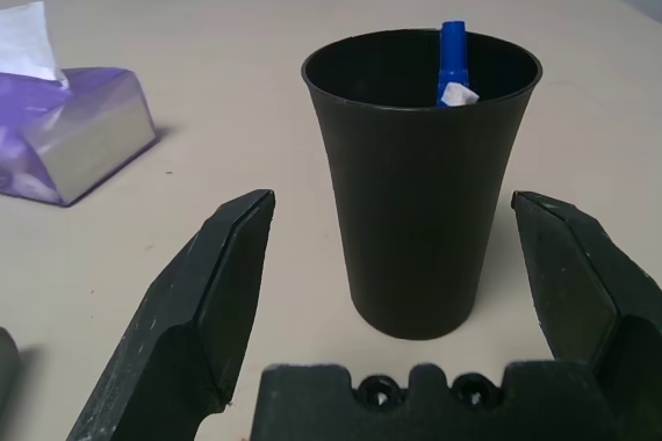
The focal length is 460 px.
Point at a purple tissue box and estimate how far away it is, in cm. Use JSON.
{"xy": [54, 142], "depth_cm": 29.3}
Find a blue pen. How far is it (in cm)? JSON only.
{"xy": [453, 43], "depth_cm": 18.3}
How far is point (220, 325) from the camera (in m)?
0.086
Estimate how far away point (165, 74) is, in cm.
52.6
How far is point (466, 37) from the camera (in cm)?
19.5
